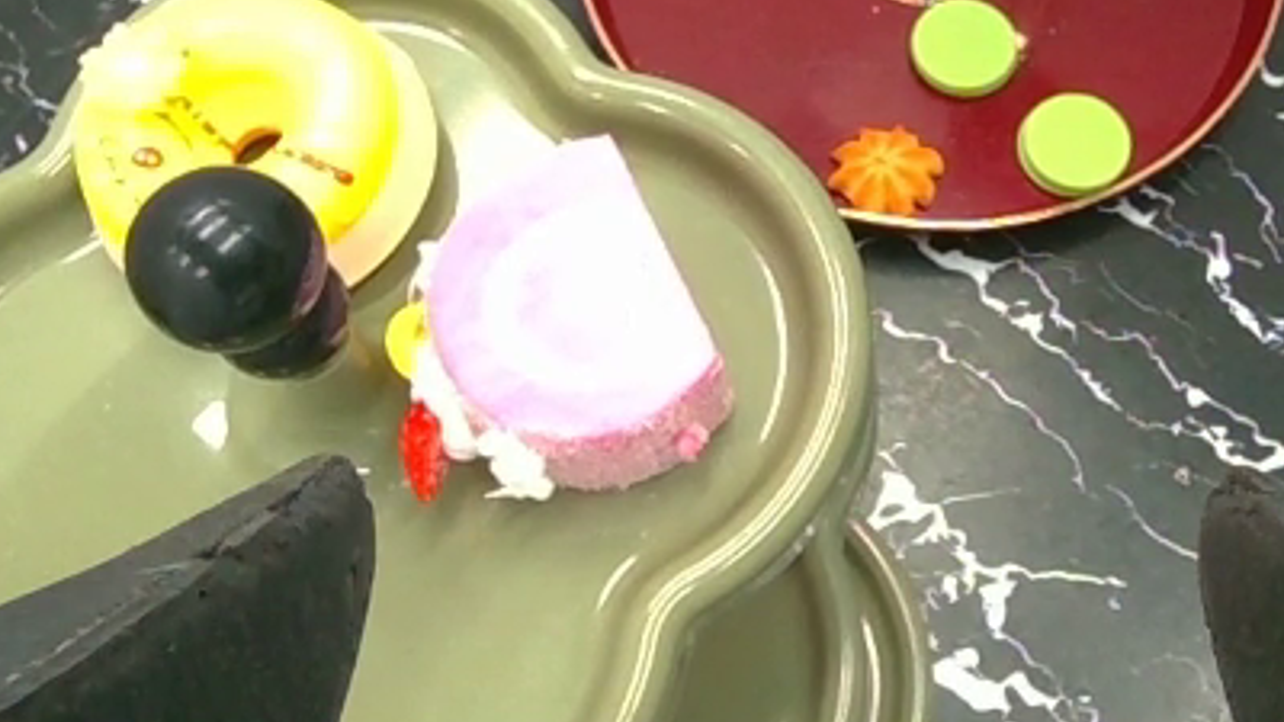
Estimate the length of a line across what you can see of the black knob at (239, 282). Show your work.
True size: about 2.7 cm
Edge pixels: (209, 351), (281, 187)
Apparent size = sqrt((281 - 209)^2 + (351 - 187)^2) = 179 px
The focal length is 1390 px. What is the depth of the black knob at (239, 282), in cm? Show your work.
Distance from the camera = focal length * true size / apparent size = 1390 * 2.7 / 179 = 21.0 cm
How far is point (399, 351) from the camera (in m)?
0.25
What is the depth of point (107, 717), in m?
0.09
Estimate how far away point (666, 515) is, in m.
0.26
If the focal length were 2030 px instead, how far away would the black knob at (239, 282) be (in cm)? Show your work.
Distance from the camera = focal length * true size / apparent size = 2030 * 2.7 / 179 = 30.6 cm
